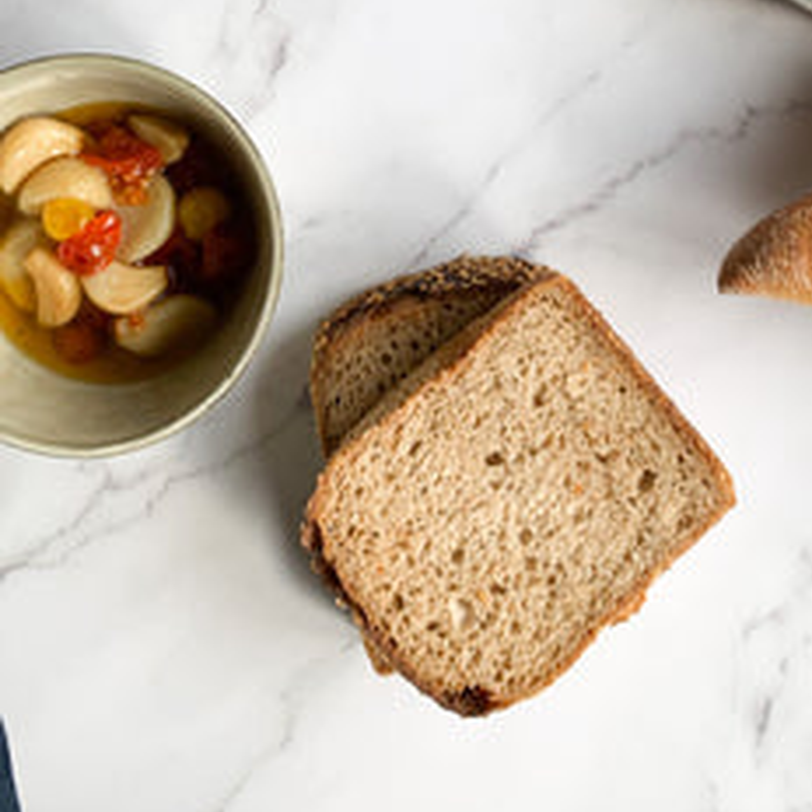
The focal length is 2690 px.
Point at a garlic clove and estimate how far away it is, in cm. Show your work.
Location: (166, 323)
Opposite edges: (117, 341), (215, 309)
Apparent size = sqrt((215 - 117)^2 + (341 - 309)^2) = 103 px
Actual size ≈ 2.7 cm
Depth = focal length * actual size / apparent size = 2690 * 2.7 / 103 = 70.5 cm
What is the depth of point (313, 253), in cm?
74.1
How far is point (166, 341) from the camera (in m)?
0.708
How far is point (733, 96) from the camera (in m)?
0.747
